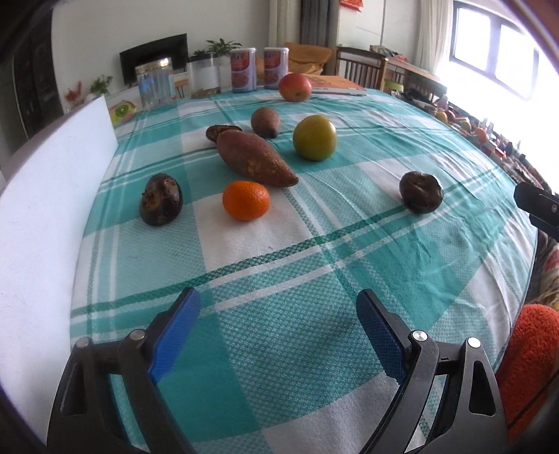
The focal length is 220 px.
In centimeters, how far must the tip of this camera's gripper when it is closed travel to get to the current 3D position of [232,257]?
3.5

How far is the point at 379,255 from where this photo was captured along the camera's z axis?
14.3cm

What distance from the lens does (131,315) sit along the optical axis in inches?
4.26

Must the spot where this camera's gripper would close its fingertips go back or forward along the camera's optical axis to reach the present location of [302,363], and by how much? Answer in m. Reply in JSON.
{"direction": "back", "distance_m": 0.034}

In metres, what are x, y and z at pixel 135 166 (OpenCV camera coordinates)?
(-0.180, -0.082, 0.224)

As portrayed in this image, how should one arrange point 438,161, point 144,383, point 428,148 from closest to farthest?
point 144,383 < point 438,161 < point 428,148

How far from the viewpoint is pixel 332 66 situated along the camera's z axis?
1836mm

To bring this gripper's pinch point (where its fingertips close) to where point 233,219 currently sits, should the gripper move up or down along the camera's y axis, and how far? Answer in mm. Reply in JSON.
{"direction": "up", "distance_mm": 44}

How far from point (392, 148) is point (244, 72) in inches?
15.29

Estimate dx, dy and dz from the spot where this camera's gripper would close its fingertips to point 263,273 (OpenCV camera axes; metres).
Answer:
(-0.008, -0.008, 0.003)

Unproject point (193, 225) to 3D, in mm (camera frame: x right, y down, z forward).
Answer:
(-65, -4, 160)

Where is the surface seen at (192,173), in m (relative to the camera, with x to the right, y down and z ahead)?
(-0.087, -0.060, 0.207)

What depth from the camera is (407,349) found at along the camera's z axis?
0.060m

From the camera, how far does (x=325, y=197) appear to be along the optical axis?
7.22 inches

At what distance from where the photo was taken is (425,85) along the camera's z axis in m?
1.949

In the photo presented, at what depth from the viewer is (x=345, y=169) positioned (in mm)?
218

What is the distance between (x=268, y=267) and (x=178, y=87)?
262.1 cm

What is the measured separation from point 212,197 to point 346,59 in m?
2.485

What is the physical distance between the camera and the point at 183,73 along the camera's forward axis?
187.8 centimetres

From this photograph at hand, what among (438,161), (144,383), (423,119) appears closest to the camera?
(144,383)

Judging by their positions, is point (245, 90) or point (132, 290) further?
point (245, 90)

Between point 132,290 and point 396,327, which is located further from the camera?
point 132,290

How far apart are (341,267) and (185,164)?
0.194 meters

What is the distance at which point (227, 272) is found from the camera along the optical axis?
0.436 feet

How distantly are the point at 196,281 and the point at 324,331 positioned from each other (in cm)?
8.3

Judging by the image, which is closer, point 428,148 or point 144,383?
point 144,383

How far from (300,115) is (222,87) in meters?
0.279
